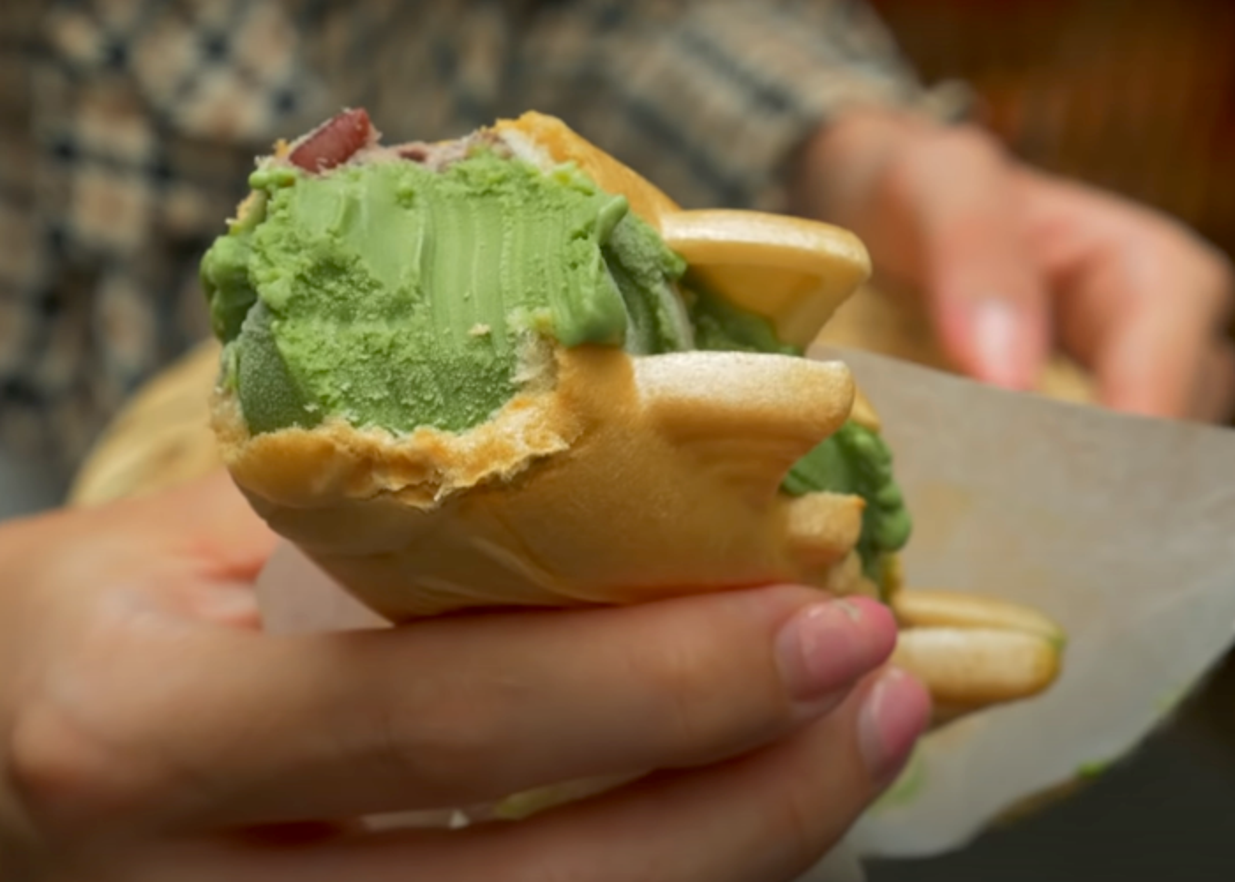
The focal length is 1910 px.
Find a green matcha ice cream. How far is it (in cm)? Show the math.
Pixel: (466, 298)
Endpoints: (217, 240), (884, 447)
Size in the image = √((884 − 217)² + (447 − 240)²) = 698 px
Actual size ≈ 7.6 cm
Distance = focal length × actual size / size in the image = 1910 × 7.6 / 698 = 20.8 cm
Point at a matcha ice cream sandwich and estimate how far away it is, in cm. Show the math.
Pixel: (561, 394)
Endpoints: (209, 253), (1055, 634)
Size in the image = √((1055 − 209)² + (634 − 253)²) = 928 px
Actual size ≈ 10.3 cm
Distance = focal length × actual size / size in the image = 1910 × 10.3 / 928 = 21.2 cm
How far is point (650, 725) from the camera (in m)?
0.233
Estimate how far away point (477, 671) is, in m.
0.229
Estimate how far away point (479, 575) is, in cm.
21.8
